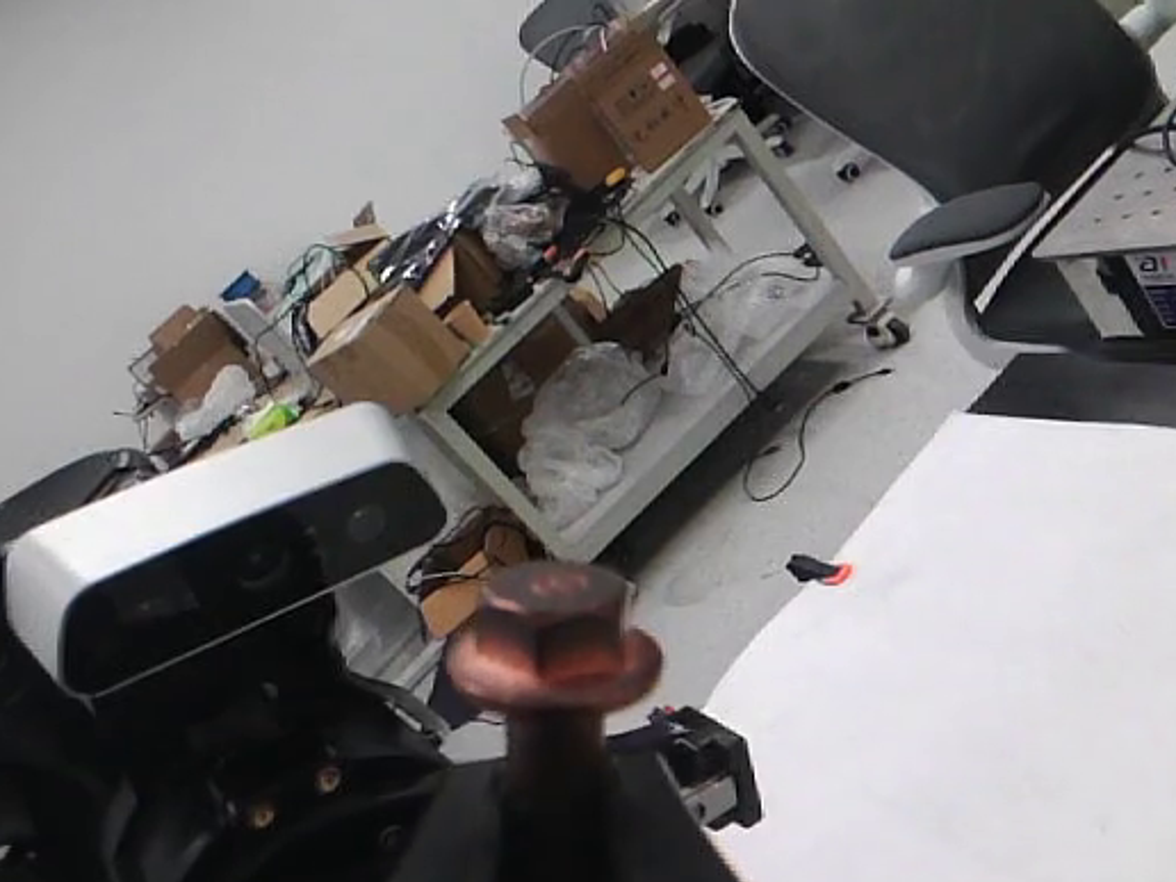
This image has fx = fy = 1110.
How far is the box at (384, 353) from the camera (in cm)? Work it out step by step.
True span ~ 21.6 cm
Endpoints: (351, 320), (428, 397)
Span in pixels = sqrt((428 - 351)**2 + (397 - 320)**2) = 109 px
Depth = focal length * true span / span in pixels = 1110 * 21.6 / 109 = 220.0 cm
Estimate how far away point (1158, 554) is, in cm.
61.7
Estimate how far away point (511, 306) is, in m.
2.386
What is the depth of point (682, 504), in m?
2.697
